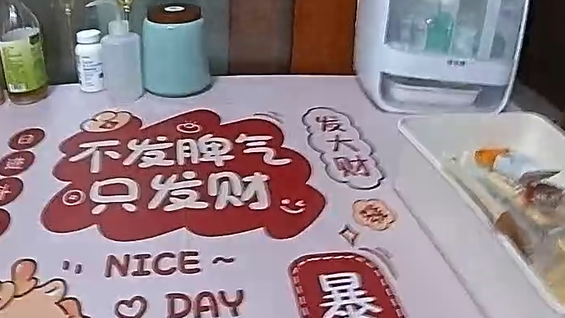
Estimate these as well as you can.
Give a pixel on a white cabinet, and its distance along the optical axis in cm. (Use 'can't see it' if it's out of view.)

445,20, 66.4 centimeters

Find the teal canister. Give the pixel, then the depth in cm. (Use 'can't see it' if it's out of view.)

174,51, 74.1 centimeters

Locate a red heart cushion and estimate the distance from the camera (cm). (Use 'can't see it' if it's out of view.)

can't see it

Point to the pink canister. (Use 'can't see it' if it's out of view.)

can't see it

